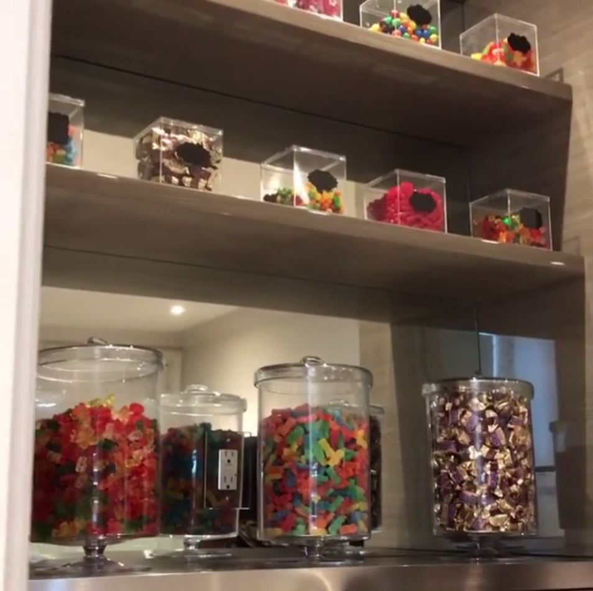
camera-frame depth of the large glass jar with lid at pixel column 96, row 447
1.81m
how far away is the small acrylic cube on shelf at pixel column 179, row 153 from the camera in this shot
1.95m
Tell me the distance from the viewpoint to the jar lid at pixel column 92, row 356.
1.87m
